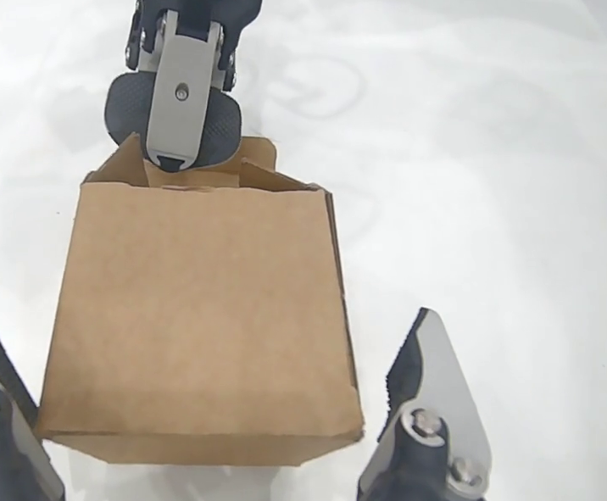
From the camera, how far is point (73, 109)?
0.821 feet

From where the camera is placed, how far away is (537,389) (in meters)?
0.210

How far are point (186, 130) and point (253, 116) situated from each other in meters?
0.131

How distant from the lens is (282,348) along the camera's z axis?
0.343 feet

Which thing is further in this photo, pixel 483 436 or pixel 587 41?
pixel 587 41

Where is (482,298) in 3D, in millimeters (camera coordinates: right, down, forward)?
(92, 26, 233)

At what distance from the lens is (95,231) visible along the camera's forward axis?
0.375 ft

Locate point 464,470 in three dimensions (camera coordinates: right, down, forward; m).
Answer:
(0.032, 0.044, 0.084)

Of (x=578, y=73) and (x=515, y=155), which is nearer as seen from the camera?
(x=515, y=155)

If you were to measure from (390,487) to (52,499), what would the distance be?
2.39 inches

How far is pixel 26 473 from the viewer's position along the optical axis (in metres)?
0.058

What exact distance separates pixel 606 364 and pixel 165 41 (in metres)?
0.252

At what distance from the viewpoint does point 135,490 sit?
0.472 ft

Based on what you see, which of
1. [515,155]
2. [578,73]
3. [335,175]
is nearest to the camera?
[335,175]

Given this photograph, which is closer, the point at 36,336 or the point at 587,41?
the point at 36,336

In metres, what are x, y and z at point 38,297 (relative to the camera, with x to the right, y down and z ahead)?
(-0.130, 0.022, 0.178)

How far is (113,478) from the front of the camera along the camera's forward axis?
5.67 inches

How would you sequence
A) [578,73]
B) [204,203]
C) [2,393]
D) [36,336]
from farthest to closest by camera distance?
[578,73] → [36,336] → [204,203] → [2,393]

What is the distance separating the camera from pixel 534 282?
246mm

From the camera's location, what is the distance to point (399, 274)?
0.758ft

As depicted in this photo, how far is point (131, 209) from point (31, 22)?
28.7 centimetres

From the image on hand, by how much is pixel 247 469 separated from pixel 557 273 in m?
0.201

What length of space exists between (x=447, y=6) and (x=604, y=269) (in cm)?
26.7
